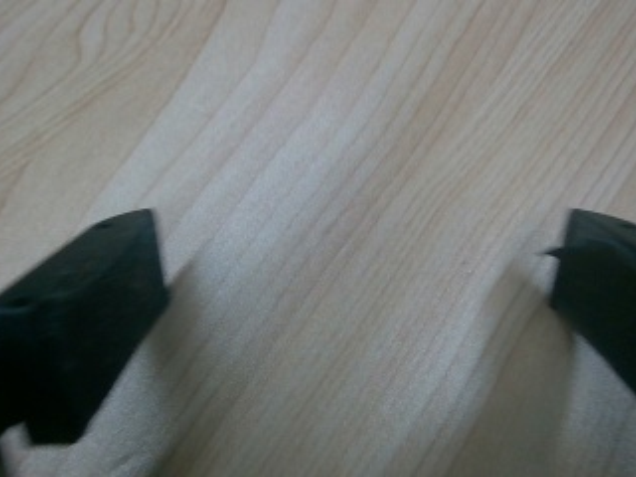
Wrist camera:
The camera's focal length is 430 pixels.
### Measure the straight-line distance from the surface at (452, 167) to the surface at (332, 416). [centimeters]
approx 6.7 cm

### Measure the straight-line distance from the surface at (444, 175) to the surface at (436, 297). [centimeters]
approx 3.2 cm

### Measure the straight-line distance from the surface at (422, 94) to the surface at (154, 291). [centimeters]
approx 8.7 cm

